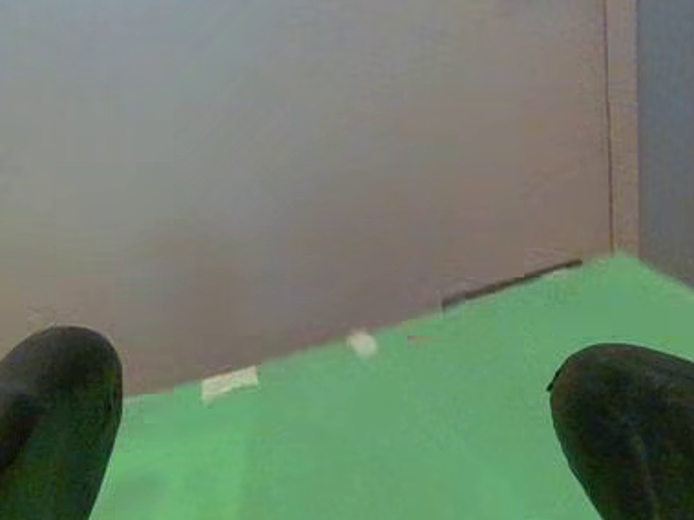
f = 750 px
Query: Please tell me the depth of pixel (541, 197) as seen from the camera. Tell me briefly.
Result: The depth is 85.5 cm.
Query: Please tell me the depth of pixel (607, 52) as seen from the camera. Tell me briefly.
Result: The depth is 82.2 cm.
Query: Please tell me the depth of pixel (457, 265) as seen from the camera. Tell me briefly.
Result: The depth is 85.1 cm.
